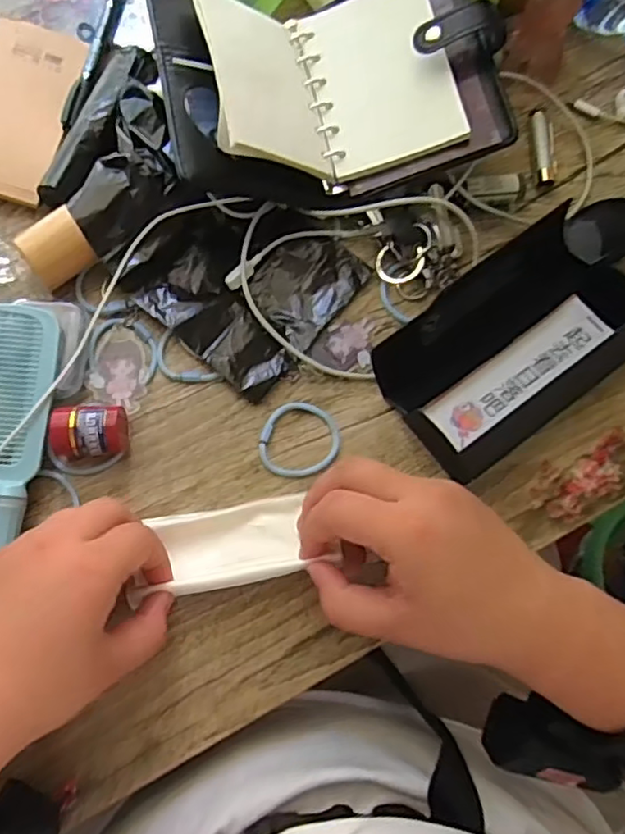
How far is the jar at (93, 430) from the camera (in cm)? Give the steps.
Endpoints: (47, 434), (129, 434)
Actual span ≈ 4.9 cm
Span in pixels = 129 − 47 = 82 px
Focal length ≈ 620 px
Depth = focal length × actual span ÷ span in pixels = 620 × 4.9 ÷ 82 = 37.0 cm
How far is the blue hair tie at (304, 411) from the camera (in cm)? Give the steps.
Endpoints: (257, 441), (342, 441)
Actual span ≈ 5.2 cm
Span in pixels = 342 − 257 = 85 px
Depth = focal length × actual span ÷ span in pixels = 620 × 5.2 ÷ 85 = 37.9 cm
